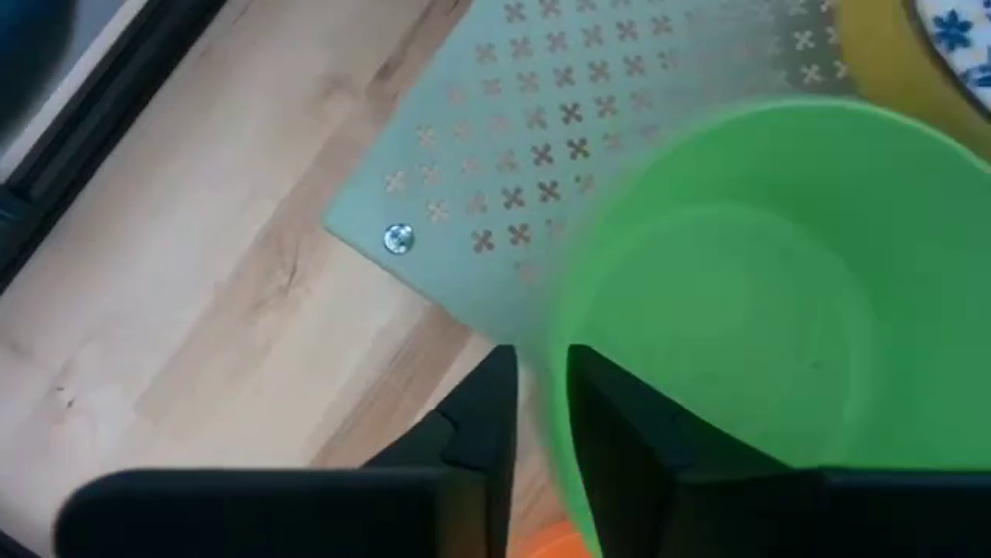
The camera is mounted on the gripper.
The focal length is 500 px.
the patterned bowl at (917,41) lateral offset relative to the gripper (inches)	right 4
Wrist image vertical direction from the gripper axis for the patterned bowl at (917,41)	up
fingertip-to-green bowl at (776,279) displacement (inches)	right 3, then up 0, then forward 1
